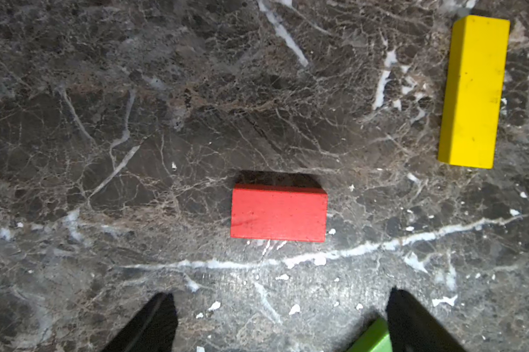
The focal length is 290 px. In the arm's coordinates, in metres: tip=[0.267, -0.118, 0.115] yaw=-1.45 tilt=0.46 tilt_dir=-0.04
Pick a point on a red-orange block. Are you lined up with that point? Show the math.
Red-orange block: pixel (278, 212)
Going straight down, the gripper lands at: (266, 224)
Offset right in the picture ~ 0.008 m
Offset up in the picture ~ 0.007 m
Picture right, in the arm's axes = (cos(yaw), sin(yaw)) = (cos(-1.45), sin(-1.45)) = (0.121, -0.993)
Picture up, in the arm's axes = (-sin(yaw), cos(yaw)) = (0.993, 0.121)
Move = offset right * picture right + offset up * picture up = 0.008 * (0.121, -0.993) + 0.007 * (0.993, 0.121) = (0.008, -0.007) m
Goal = tip + move = (0.267, -0.118) + (0.008, -0.007) = (0.275, -0.125) m
Length of the move = sqrt(0.008**2 + (-0.007)**2) = 0.011 m
Lined up (within 0.02 m)? 0.011 < 0.02, so yes
